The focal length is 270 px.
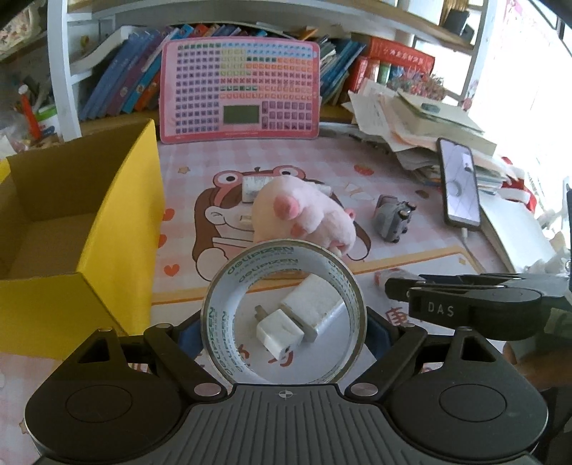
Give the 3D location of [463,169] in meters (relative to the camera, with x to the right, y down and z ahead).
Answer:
(0.294, -0.132, 0.364)

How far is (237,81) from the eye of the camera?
0.43 m

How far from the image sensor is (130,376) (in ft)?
0.19

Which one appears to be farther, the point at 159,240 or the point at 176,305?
the point at 159,240

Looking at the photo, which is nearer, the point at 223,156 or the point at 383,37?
the point at 223,156

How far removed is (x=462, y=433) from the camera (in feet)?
0.12

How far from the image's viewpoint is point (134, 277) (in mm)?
182

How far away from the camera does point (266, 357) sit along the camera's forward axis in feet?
0.67

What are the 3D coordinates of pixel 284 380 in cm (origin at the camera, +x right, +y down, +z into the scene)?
(-0.2, 10.2, 19.2)

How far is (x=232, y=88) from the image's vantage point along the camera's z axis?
16.88 inches

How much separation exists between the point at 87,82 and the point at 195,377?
0.66 meters

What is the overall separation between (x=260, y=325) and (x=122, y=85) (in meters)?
0.56

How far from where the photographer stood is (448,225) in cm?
36.4

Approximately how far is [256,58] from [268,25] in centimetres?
10.6

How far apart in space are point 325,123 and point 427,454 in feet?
2.05

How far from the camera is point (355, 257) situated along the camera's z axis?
29.4 cm

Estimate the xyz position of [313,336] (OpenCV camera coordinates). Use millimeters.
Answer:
(20, 69, 203)

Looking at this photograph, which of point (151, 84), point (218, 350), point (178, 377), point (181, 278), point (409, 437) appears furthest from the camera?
point (151, 84)

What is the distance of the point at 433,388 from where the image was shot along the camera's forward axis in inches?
2.15

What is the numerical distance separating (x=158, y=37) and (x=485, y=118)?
124.7 cm

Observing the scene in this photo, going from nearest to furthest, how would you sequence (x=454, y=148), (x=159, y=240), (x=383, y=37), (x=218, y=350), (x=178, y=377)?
(x=178, y=377) < (x=218, y=350) < (x=159, y=240) < (x=454, y=148) < (x=383, y=37)

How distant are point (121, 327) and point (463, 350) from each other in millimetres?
181
